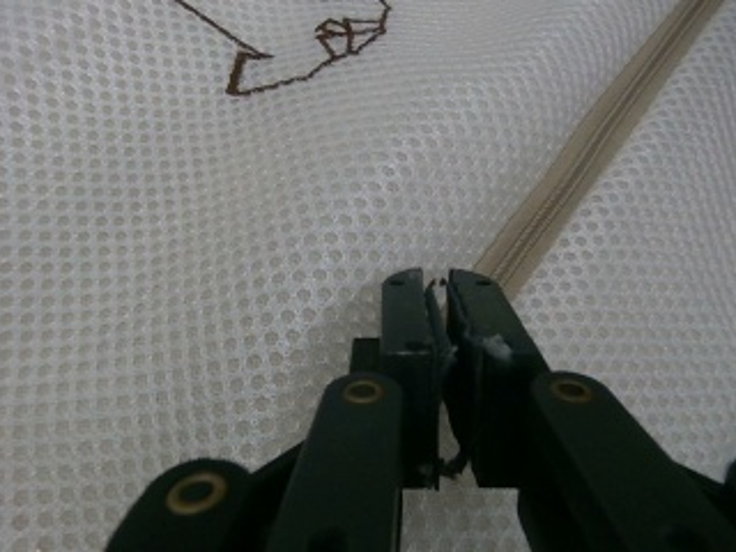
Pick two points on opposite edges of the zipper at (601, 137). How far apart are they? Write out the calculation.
Actual size ≈ 1.4 cm
Opposite edges: (581, 123), (617, 149)
Size in pixels = √((617 - 581)² + (149 - 123)²) = 44 px
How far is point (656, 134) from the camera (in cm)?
14.9
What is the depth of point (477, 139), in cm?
13.6
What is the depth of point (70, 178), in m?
0.13
